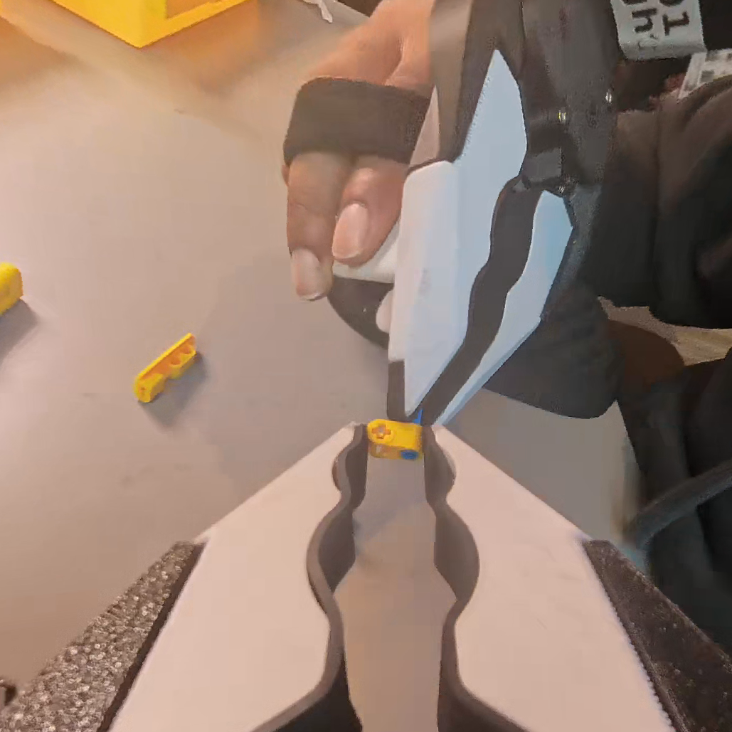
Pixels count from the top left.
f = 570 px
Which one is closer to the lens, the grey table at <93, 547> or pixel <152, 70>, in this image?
grey table at <93, 547>

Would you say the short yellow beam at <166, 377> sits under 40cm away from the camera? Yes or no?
Yes

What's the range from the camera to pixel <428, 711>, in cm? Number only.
17.4

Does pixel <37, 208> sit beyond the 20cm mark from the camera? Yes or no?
Yes

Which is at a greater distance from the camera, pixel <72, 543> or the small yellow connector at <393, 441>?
pixel <72, 543>

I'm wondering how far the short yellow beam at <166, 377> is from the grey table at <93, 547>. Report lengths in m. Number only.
0.076

